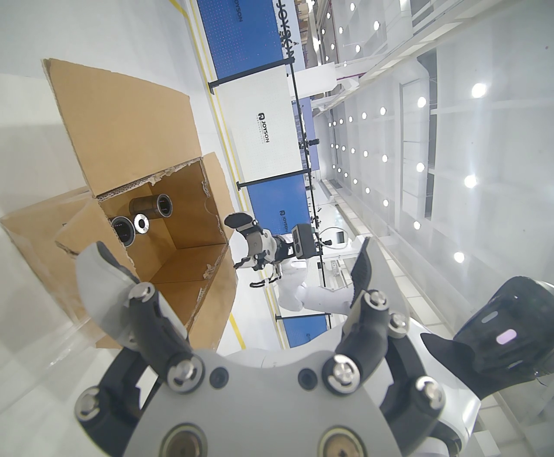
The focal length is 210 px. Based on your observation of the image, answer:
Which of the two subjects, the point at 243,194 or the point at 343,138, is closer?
the point at 243,194

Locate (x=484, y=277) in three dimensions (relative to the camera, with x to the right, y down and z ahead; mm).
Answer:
(4576, 934, 4016)

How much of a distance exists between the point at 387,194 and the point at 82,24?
740.4cm

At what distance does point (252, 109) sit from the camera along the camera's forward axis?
8.896ft

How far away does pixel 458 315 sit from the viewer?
183.18 inches

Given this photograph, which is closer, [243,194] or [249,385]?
[249,385]

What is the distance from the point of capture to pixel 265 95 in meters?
2.626

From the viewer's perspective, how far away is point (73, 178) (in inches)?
12.73

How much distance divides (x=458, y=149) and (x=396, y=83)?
2.679 metres

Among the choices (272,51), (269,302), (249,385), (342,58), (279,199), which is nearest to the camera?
(249,385)

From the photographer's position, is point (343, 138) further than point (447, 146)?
Yes

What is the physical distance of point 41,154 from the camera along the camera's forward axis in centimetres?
27.8

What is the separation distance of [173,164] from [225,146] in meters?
2.845

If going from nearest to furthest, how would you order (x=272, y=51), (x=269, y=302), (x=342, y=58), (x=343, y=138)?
(x=272, y=51) → (x=269, y=302) → (x=342, y=58) → (x=343, y=138)

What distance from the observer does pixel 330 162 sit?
8.260 metres

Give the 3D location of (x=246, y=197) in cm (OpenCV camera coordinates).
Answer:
(-29.3, -56.0, 330.9)

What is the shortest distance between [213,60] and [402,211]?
6.199m

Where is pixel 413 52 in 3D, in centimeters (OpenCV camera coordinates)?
(342.2, -415.0, 440.0)

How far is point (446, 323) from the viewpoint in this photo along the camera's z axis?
4.976 meters

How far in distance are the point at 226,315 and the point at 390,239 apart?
293.33 inches

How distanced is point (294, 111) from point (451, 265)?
515.9 cm

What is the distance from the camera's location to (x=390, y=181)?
6.322 meters

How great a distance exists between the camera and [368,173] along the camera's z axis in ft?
23.809
